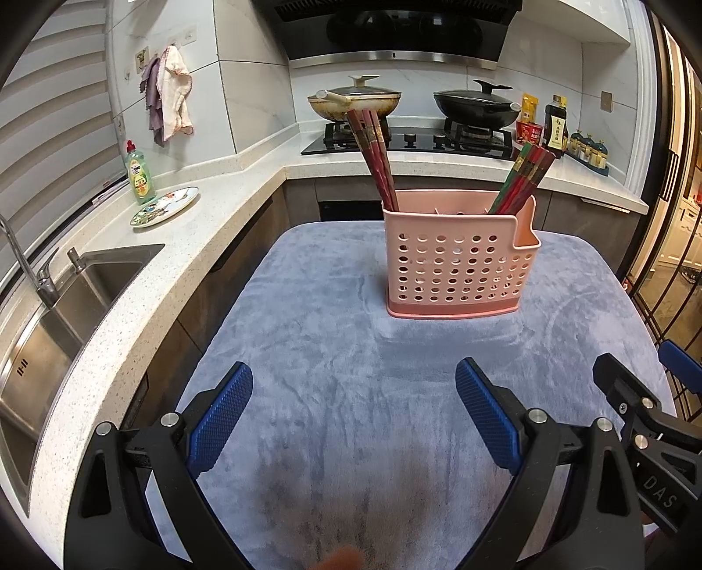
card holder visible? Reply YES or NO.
NO.
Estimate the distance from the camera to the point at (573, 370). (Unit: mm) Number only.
234
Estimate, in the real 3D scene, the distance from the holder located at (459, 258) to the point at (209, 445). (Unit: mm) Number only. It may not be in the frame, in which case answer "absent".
269
